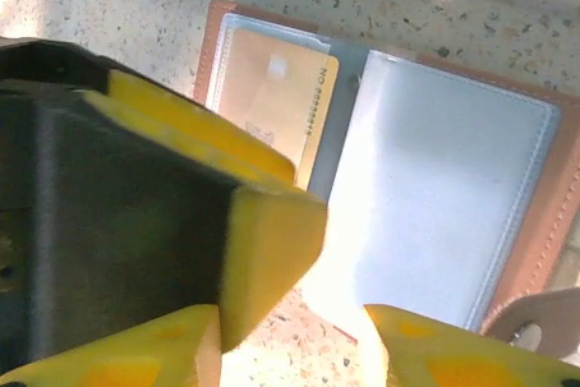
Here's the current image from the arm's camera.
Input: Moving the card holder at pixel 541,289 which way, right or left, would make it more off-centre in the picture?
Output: right
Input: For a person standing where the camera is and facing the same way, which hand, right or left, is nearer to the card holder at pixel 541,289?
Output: right
